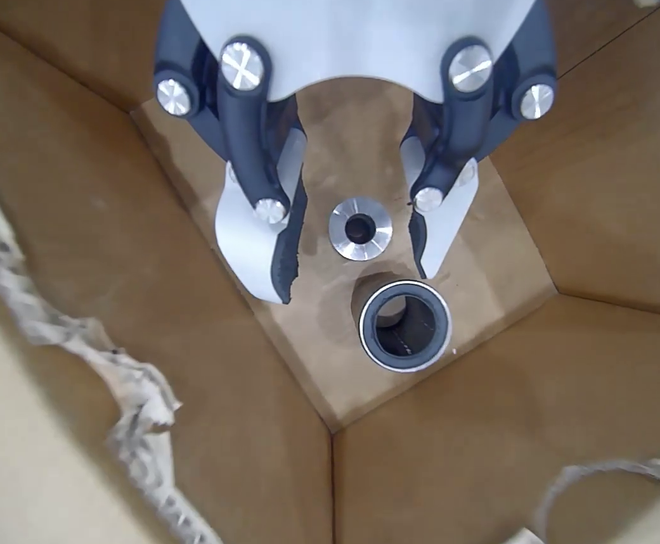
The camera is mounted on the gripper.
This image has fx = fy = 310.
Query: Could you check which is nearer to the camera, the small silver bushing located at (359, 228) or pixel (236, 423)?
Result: pixel (236, 423)
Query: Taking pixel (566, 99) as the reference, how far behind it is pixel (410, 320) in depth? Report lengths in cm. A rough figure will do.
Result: about 6 cm
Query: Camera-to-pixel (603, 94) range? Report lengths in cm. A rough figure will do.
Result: about 12 cm
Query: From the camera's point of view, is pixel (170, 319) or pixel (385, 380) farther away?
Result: pixel (385, 380)
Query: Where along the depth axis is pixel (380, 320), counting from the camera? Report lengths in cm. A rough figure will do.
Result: about 23 cm
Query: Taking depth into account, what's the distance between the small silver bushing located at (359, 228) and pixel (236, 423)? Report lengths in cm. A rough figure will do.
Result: about 12 cm
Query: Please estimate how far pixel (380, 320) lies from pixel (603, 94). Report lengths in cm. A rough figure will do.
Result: about 18 cm
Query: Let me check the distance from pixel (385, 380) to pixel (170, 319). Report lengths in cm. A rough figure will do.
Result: about 17 cm
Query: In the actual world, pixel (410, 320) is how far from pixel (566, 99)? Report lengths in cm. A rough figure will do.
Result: about 15 cm
